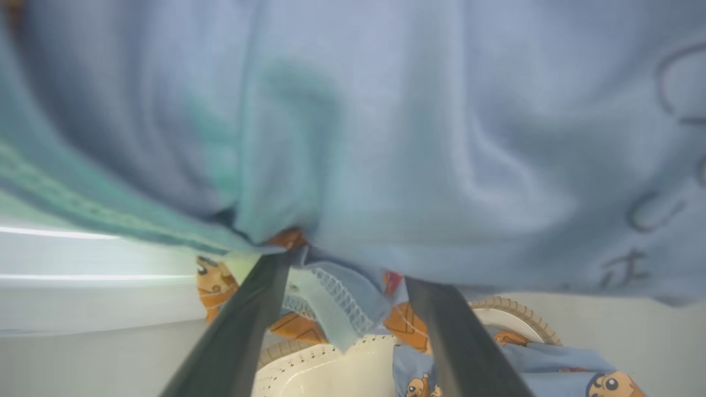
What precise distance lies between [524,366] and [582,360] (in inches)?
1.68

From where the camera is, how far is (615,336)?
1.192 ft

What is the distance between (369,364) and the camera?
0.303 metres

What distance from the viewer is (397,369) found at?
0.273 meters

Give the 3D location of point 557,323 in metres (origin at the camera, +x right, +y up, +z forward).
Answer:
(0.284, -0.182, 0.362)

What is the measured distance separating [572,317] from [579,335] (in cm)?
2.3

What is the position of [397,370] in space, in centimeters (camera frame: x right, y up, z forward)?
(4.8, -18.1, 27.2)

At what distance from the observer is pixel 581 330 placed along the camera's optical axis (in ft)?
1.190

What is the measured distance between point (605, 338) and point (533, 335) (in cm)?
25.8

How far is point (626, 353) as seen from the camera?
1.162 feet

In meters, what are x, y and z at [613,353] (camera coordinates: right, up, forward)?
(0.363, -0.223, 0.352)

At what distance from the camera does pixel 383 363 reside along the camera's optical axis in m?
0.303

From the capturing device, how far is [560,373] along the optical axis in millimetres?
199

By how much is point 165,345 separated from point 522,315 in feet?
1.185

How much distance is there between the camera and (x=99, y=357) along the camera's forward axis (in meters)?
0.284

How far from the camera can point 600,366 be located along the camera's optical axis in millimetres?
193
